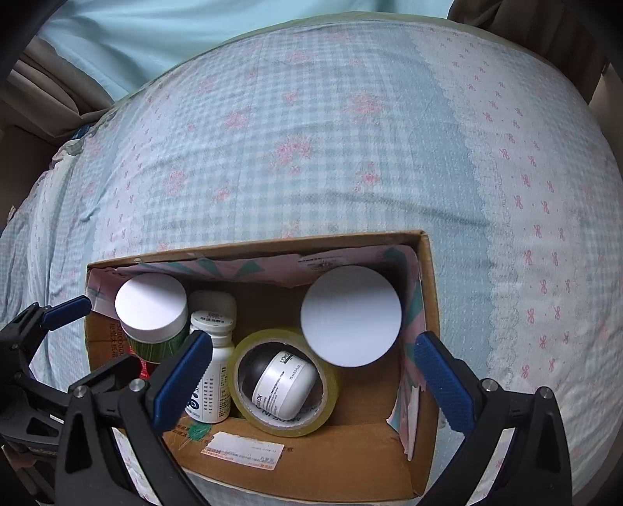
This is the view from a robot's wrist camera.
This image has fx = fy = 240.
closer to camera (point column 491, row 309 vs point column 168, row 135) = point column 491, row 309
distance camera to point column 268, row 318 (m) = 0.218
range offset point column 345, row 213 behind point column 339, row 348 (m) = 0.058
